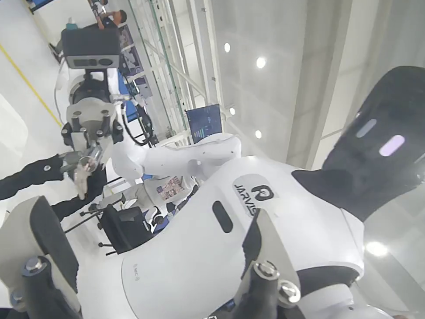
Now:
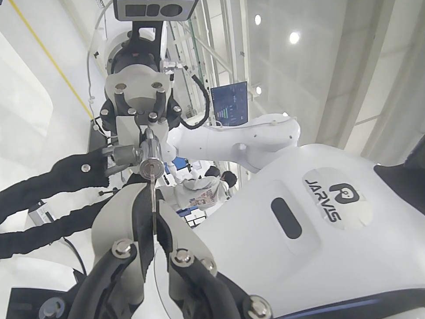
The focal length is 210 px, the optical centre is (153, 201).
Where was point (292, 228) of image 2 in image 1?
[226, 224]
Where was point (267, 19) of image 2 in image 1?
[235, 46]
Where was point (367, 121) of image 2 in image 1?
[332, 135]
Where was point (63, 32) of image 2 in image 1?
[45, 59]
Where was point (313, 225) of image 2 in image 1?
[239, 220]
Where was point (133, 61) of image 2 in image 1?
[87, 95]
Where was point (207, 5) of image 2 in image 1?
[180, 35]
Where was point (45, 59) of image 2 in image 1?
[26, 85]
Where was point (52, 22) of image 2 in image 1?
[33, 50]
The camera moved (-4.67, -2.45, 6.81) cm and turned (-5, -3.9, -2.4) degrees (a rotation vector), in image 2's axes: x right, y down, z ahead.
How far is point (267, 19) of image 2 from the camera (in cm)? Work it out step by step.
In image 1: (235, 46)
Lens distortion: too large to triangulate
Estimated depth ≈ 396.2 cm
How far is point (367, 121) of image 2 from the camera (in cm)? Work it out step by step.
In image 1: (332, 135)
Lens distortion: too large to triangulate
Estimated depth ≈ 413.8 cm
